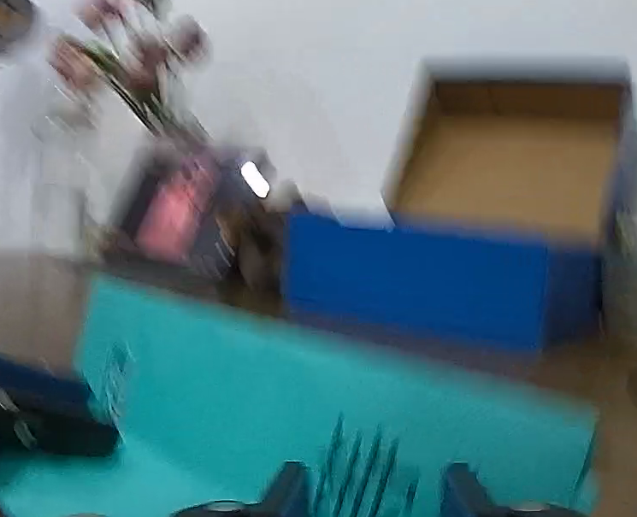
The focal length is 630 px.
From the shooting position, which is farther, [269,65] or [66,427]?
[269,65]

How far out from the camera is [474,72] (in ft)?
2.731

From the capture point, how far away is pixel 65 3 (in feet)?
5.410

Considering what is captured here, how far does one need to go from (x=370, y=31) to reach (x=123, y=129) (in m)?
0.610

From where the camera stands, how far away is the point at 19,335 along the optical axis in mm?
518

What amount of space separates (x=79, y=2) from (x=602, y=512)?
5.815ft

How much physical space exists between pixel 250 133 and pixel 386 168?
30.8cm

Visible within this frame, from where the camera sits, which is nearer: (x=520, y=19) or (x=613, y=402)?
(x=613, y=402)

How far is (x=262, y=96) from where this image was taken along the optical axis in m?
1.167

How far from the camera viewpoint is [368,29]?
1.024m

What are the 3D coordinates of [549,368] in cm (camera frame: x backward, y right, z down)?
(-51.9, 19.7, 9.3)

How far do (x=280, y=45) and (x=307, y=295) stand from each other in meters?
0.643

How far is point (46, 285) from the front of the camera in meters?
0.796

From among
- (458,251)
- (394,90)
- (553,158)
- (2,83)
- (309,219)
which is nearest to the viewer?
(458,251)

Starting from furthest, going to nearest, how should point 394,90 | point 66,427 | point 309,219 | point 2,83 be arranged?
point 2,83, point 394,90, point 309,219, point 66,427

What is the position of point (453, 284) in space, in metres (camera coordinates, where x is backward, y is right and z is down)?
(-0.562, 0.120, 0.022)

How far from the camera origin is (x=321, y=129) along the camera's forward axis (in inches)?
42.75

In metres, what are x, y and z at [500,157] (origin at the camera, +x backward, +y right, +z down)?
(-0.837, 0.243, -0.139)

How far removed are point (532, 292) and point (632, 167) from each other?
371 millimetres

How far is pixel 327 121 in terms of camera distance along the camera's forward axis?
107.6 cm

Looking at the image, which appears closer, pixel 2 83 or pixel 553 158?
pixel 553 158

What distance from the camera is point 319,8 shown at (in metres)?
1.087

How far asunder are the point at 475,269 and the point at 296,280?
20.6 cm
